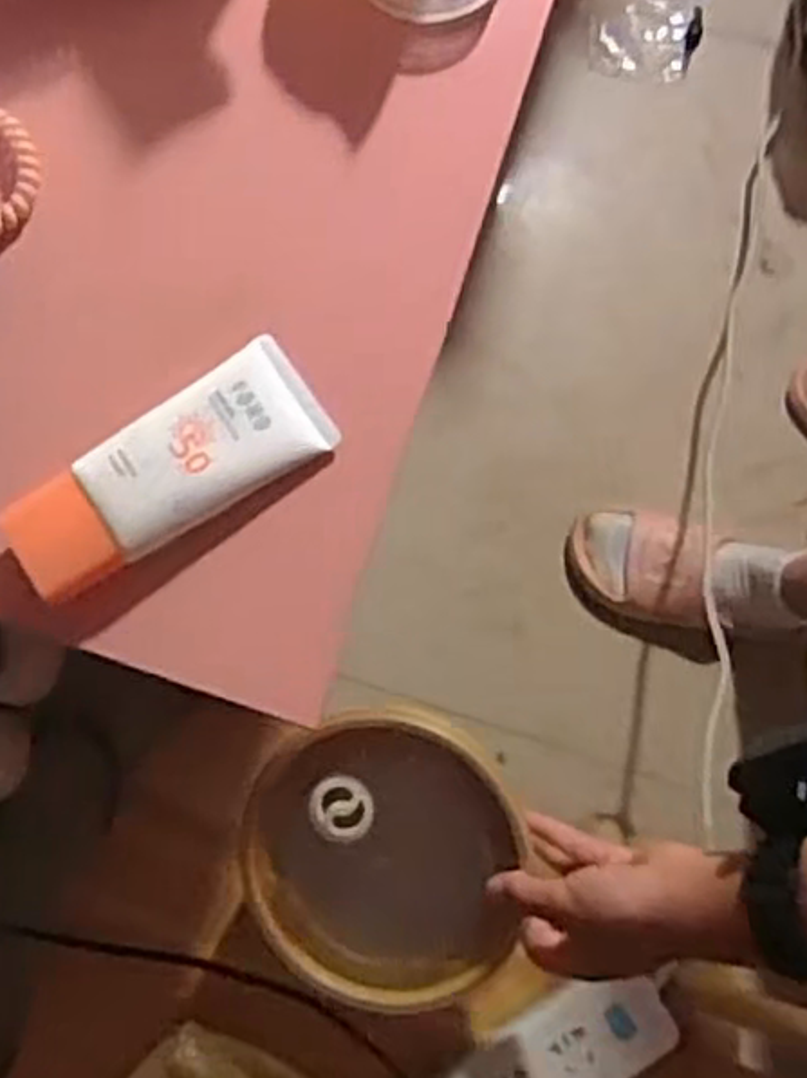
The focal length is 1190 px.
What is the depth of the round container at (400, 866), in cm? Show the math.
Edge pixels: (383, 713), (383, 1017)
Physical size ≈ 16.6 cm
Apparent size = 1017 − 713 = 304 px
Distance = focal length × physical size / apparent size = 1190 × 16.6 / 304 = 65.0 cm
